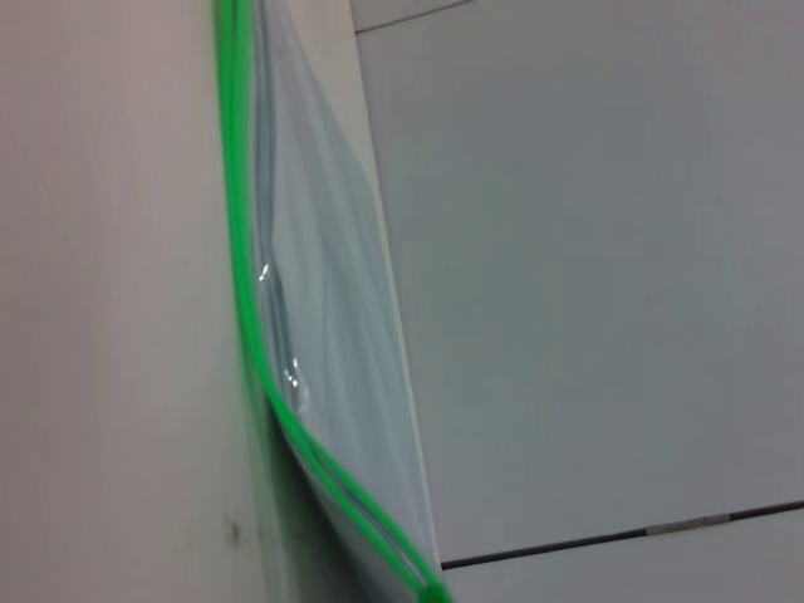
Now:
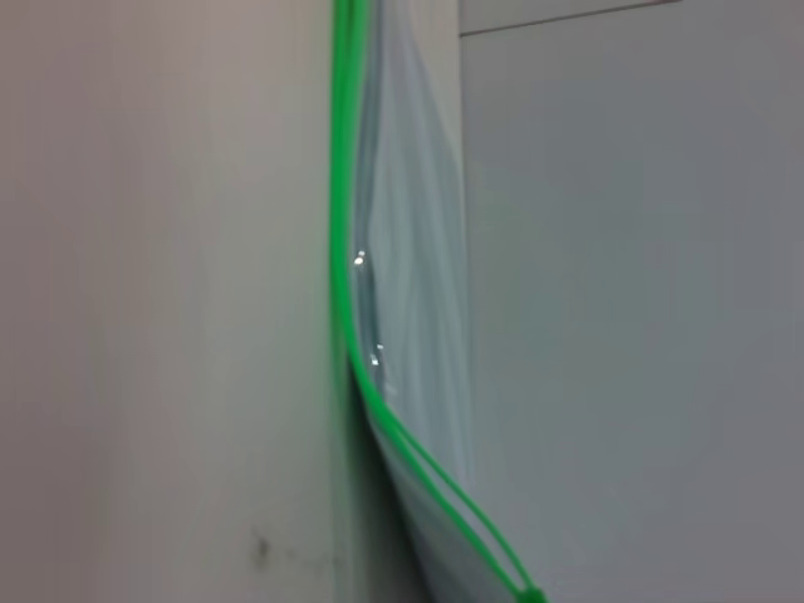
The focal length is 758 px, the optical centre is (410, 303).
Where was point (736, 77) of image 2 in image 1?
[614, 48]
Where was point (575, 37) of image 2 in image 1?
[464, 25]
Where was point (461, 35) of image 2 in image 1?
[357, 33]
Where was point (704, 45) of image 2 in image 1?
[581, 21]
